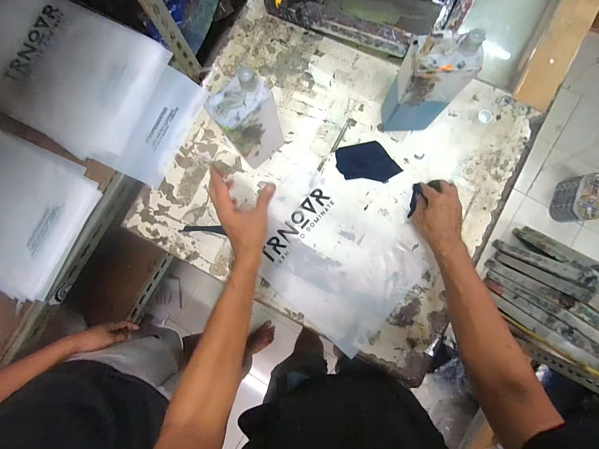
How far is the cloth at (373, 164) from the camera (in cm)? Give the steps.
Edge pixels: (336, 168), (401, 168)
Real size: about 13.9 cm
Size in pixels = 401 - 336 = 65 px
Focal length: about 260 px
Distance = focal length * real size / size in pixels = 260 * 13.9 / 65 = 55.6 cm
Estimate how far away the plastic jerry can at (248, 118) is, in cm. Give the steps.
Edge pixels: (226, 85), (278, 150)
Real size: about 15.0 cm
Size in pixels = sqrt((278 - 226)^2 + (150 - 85)^2) = 83 px
Distance = focal length * real size / size in pixels = 260 * 15.0 / 83 = 47.0 cm
